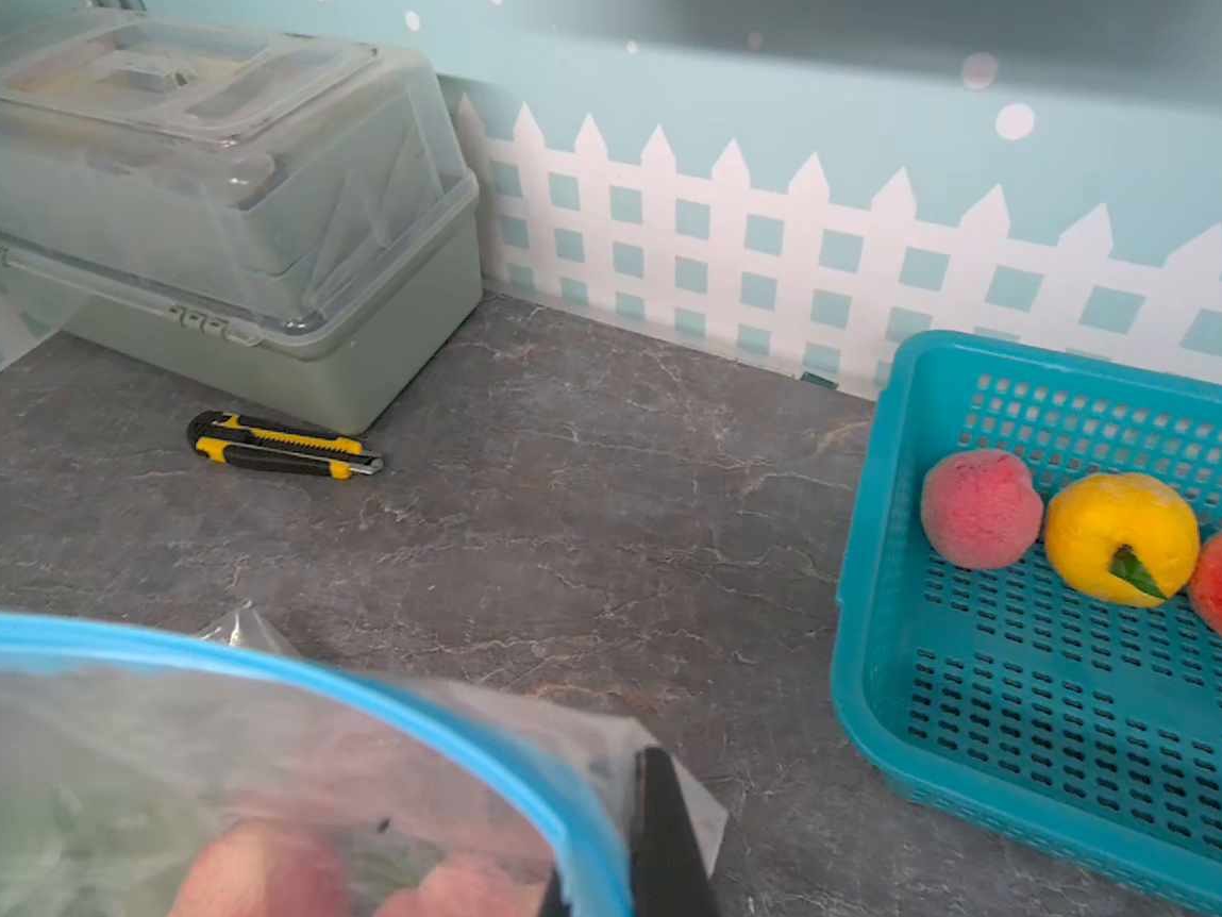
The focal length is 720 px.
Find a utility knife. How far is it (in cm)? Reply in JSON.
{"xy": [284, 443], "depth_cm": 54.2}
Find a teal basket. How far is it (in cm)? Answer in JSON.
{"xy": [868, 659], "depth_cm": 32.9}
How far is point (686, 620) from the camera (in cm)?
44.4
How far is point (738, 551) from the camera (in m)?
0.475
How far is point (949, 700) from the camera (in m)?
0.400
